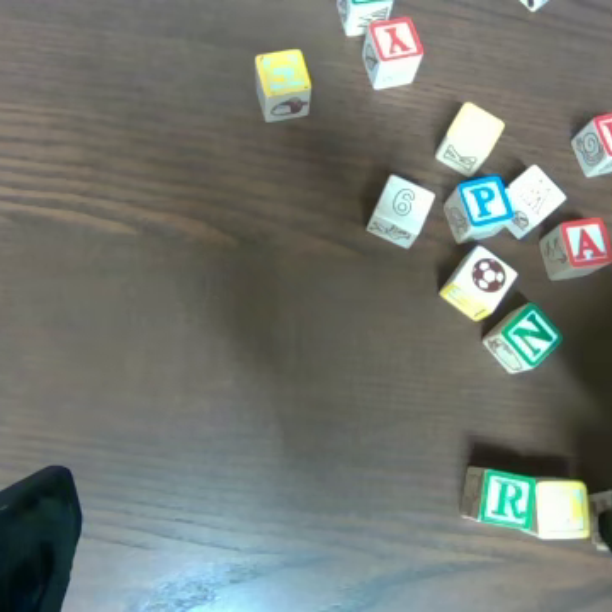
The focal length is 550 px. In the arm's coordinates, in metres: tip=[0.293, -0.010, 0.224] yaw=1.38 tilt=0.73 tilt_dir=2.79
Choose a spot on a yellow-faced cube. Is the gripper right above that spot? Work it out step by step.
Yellow-faced cube: pixel (283, 84)
Going straight down, the gripper lands at: (284, 468)
Error right in the picture: about -0.009 m
Error up in the picture: about 0.228 m
Picture right, in the arm's axes = (cos(yaw), sin(yaw)) = (cos(1.38), sin(1.38)) = (0.190, 0.982)
Picture up, in the arm's axes = (-sin(yaw), cos(yaw)) = (-0.982, 0.190)
Move = error right * picture right + error up * picture up = -0.009 * (0.190, 0.982) + 0.228 * (-0.982, 0.190) = (-0.226, 0.034) m
Goal = tip + move = (0.293, -0.010) + (-0.226, 0.034) = (0.067, 0.024) m
Length of the move = sqrt((-0.226)^2 + 0.034^2) = 0.229 m
Lined up (within 0.02 m)? 0.229 >= 0.02, so no
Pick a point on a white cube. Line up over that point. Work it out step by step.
White cube: pixel (403, 204)
Going straight down, the gripper lands at: (284, 468)
Error right in the picture: about 0.065 m
Error up in the picture: about 0.153 m
Picture right, in the arm's axes = (cos(yaw), sin(yaw)) = (cos(1.38), sin(1.38)) = (0.190, 0.982)
Picture up, in the arm's axes = (-sin(yaw), cos(yaw)) = (-0.982, 0.190)
Move = error right * picture right + error up * picture up = 0.065 * (0.190, 0.982) + 0.153 * (-0.982, 0.190) = (-0.138, 0.093) m
Goal = tip + move = (0.293, -0.010) + (-0.138, 0.093) = (0.155, 0.083) m
Length of the move = sqrt((-0.138)^2 + 0.093^2) = 0.166 m
Lined up before moving (within 0.02 m)? 0.166 >= 0.02, so no
